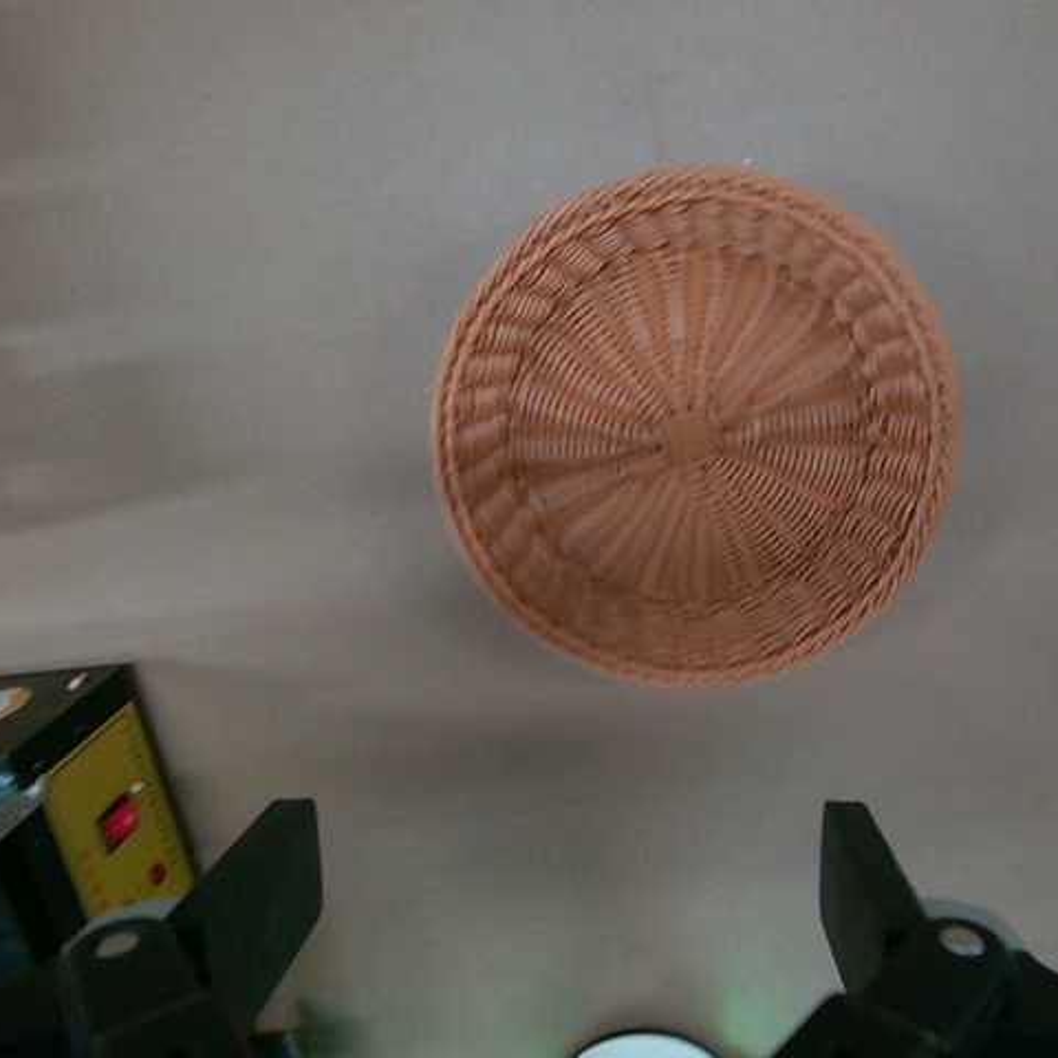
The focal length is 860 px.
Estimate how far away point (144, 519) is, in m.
0.548
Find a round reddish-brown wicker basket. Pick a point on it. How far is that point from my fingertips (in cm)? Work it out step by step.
Where the fingertips would meet: pixel (577, 814), depth ≈ 16.3 cm
Round reddish-brown wicker basket: pixel (695, 402), depth ≈ 50.9 cm
Ahead = object depth − fingertip depth = 50.9 − 16.3 = 34.6 cm
Right of the fingertips ≈ 4.5 cm
Down from the fingertips ≈ -13.5 cm
Straight-line distance = √(ahead² + right² + down²) = √(34.6² + 4.5² + (-13.5)²) = 37.4 cm
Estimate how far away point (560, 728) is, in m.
0.593
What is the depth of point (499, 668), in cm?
57.9
